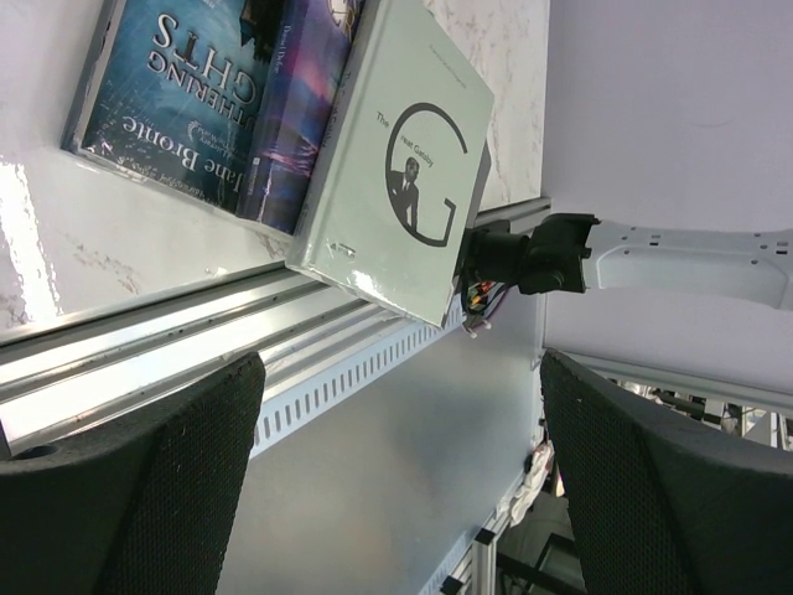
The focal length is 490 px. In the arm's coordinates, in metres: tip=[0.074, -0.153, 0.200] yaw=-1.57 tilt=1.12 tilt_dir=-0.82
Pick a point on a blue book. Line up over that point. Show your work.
Blue book: at (175, 77)
Spot straight below the gripper: (91, 291)
Gap right in the image ≈ 0.045 m
Gap up in the image ≈ 0.111 m
Image right, in the arm's axes = (cos(yaw), sin(yaw)) = (cos(-1.57), sin(-1.57)) = (0.001, -1.000)
Image up, in the arm's axes = (-sin(yaw), cos(yaw)) = (1.000, 0.001)
Move = gap right × image right + gap up × image up = 0.045 × (0.001, -1.000) + 0.111 × (1.000, 0.001) = (0.111, -0.045) m
Goal = tip + move = (0.074, -0.153) + (0.111, -0.045) = (0.185, -0.198) m
Length of the move = √(0.111² + (-0.045)²) = 0.120 m
Lined up before the move (within 0.02 m)? 0.120 ≥ 0.02, so no
